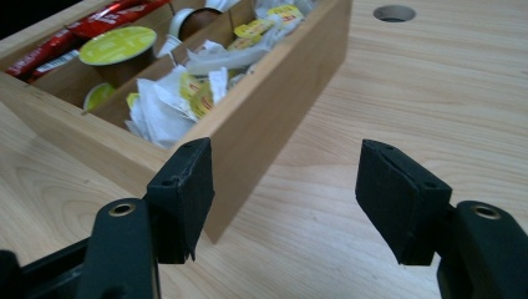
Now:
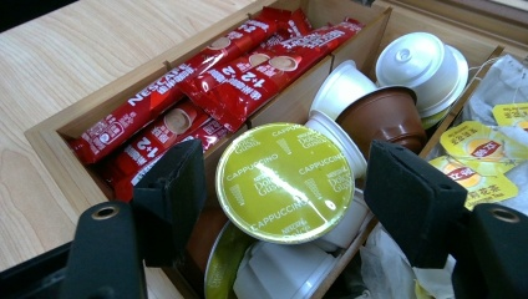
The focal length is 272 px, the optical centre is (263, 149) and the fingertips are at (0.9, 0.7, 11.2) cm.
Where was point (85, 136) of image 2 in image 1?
[10, 68]
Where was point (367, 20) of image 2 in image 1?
out of view
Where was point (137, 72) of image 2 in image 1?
[44, 32]
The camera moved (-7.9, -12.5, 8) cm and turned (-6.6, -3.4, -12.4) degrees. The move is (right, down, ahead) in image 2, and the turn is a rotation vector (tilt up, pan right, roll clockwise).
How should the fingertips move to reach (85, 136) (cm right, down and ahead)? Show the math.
In image 1: (10, 68)
Lens distortion: small
With the camera's turn undone = (10, 68) rotated by (6.6, 3.4, 12.4) degrees = (53, -14)
Parallax in y = -14 - 136 = -150 px
Pixels from centre = -14 - 149 = -163 px
Depth = (focal length * move down - pixels from centre * move ahead) / parallax = (272 * (-12.5) - (-163) * 8) / (-150) = (-3400 - (-1304)) / (-150) = -2096 / (-150) = 14.0 cm
Right of the camera = (x - centre x) * depth / focal length = (85 - 263) * 14.0 / 272 = -9.2 cm
Down from the camera = (y - centre y) * depth / focal length = (136 - 149) * 14.0 / 272 = -0.7 cm
Offset = (right, down, depth) - fingertips = (-9.2, -0.7, 14.0) - (0.9, 0.7, 11.2) = (-10.1, -1.4, 2.8) cm
Between the fingers? no
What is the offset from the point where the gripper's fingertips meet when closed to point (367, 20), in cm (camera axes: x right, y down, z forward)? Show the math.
In image 1: out of view, so can't triangulate
Depth by eye ≈ 19.6 cm
Right of the camera = (x - centre x) * depth / focal length = (367 - 263) * 19.6 / 272 = 7.5 cm
Down from the camera = (y - centre y) * depth / focal length = (20 - 149) * 19.6 / 272 = -9.3 cm
Offset = (right, down, depth) - fingertips = (7.5, -9.3, 19.6) - (0.9, 0.7, 11.2) = (6.6, -10.0, 8.4) cm
Between the fingers? no
